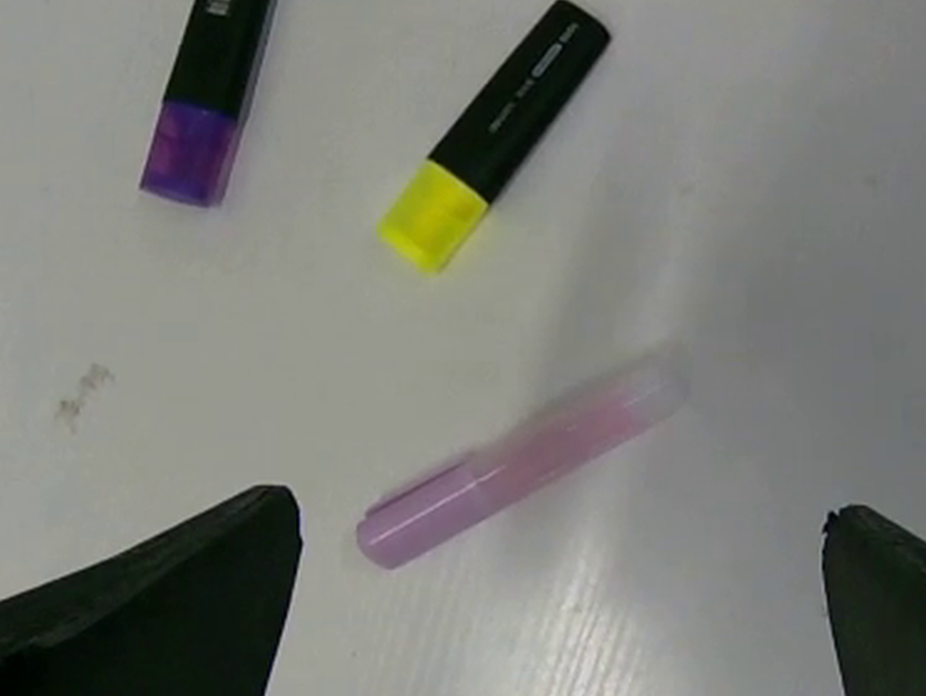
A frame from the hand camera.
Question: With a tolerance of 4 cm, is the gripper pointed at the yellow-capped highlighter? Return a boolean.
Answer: false

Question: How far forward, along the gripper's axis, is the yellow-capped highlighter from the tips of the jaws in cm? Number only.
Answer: 19.6

